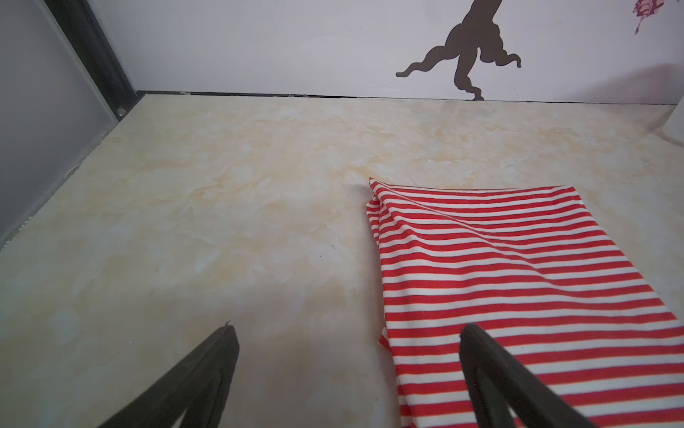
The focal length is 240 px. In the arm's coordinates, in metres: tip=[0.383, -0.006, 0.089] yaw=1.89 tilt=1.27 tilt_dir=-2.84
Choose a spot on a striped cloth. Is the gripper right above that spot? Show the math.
Striped cloth: at (518, 277)
Going straight down, the gripper lands at: (334, 391)
Gap right in the picture ≈ 0.141 m
Gap up in the picture ≈ 0.063 m
Picture right, in the arm's axes = (cos(yaw), sin(yaw)) = (cos(1.89), sin(1.89)) = (-0.314, 0.949)
Picture up, in the arm's axes = (-sin(yaw), cos(yaw)) = (-0.949, -0.314)
Move = gap right × picture right + gap up × picture up = 0.141 × (-0.314, 0.949) + 0.063 × (-0.949, -0.314) = (-0.104, 0.114) m
Target = tip + move = (0.383, -0.006) + (-0.104, 0.114) = (0.279, 0.108) m
Distance to move = √((-0.104)² + 0.114²) = 0.154 m
Lined up (within 0.02 m)? 0.154 ≥ 0.02, so no
